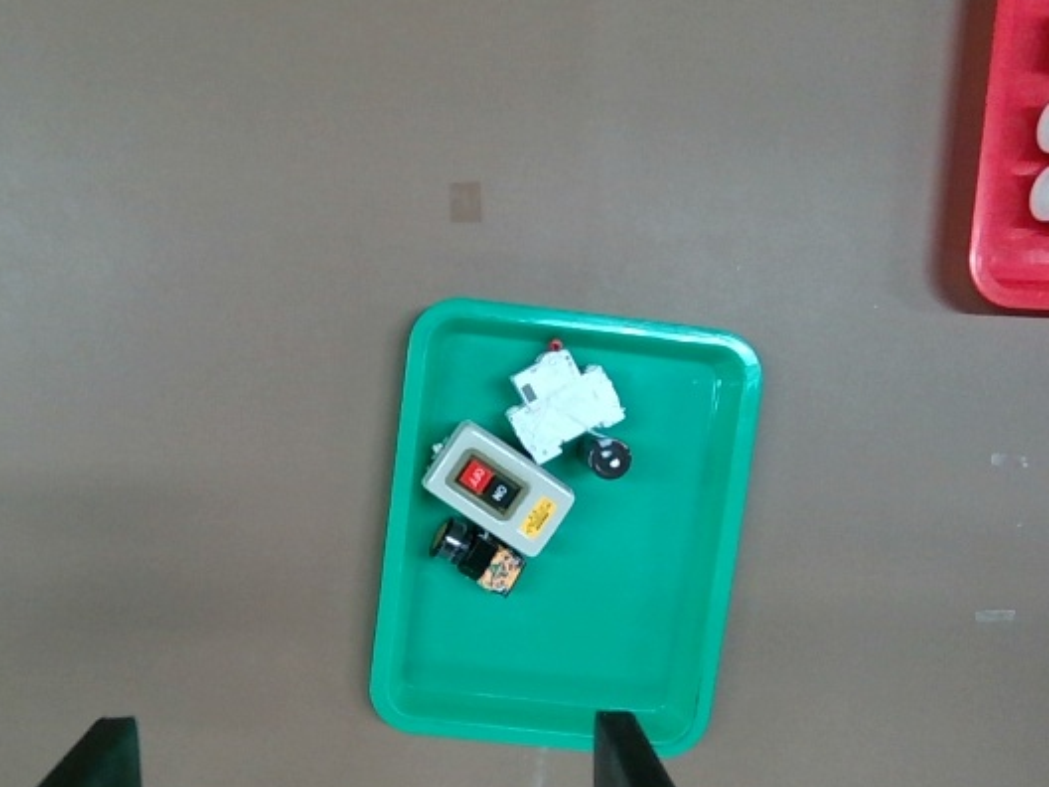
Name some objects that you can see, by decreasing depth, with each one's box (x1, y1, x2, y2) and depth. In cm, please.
- green plastic tray: [370, 298, 761, 755]; 60.6 cm
- white plastic part: [507, 350, 626, 463]; 55.7 cm
- black round knob: [582, 435, 632, 479]; 54.4 cm

